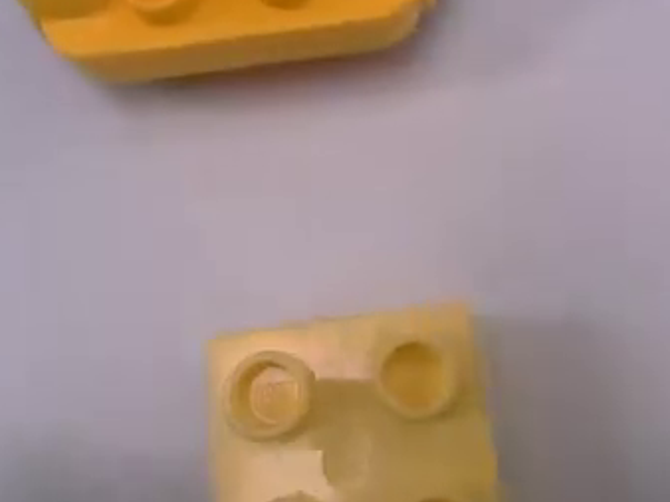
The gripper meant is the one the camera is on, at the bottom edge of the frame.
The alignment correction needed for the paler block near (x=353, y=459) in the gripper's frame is 0 millimeters to the right and 11 millimeters up.
